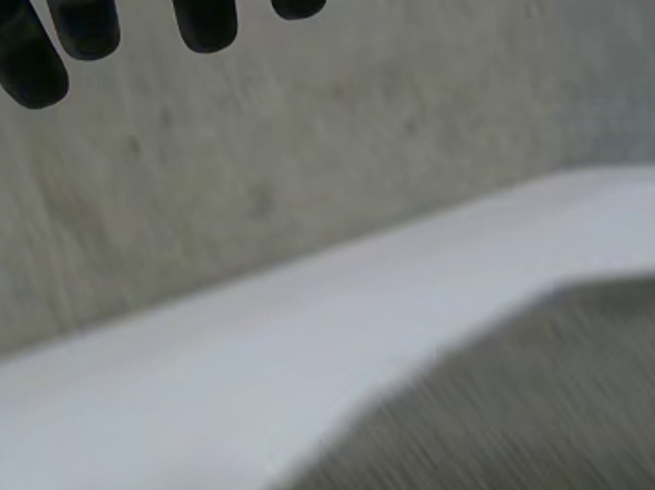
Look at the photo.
Input: Please compare pixel (77,181) and pixel (575,183) and say which is nearer to the camera.
1: pixel (575,183) 2: pixel (77,181)
Output: 2
Input: What's the depth of pixel (228,385) in this frame?
1: 40.8 cm 2: 19.6 cm
Output: 1
Input: farther from camera: pixel (285,195) or pixel (81,232)?
1: pixel (81,232) 2: pixel (285,195)
Output: 2
Input: From the camera, how far is pixel (152,436)?
1: 35.5 cm 2: 58.6 cm 3: 21.5 cm
Output: 1
